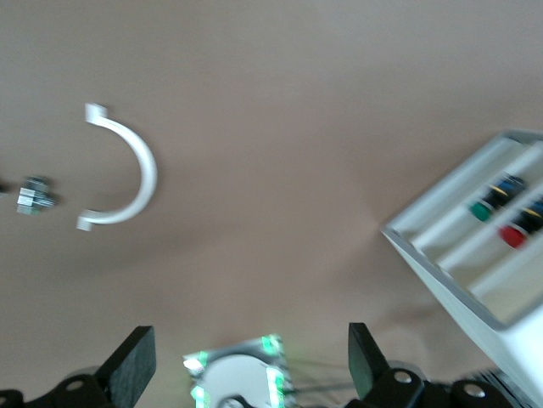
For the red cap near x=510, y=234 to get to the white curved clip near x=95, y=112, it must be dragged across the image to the left.
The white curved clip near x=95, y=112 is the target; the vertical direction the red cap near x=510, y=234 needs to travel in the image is up.
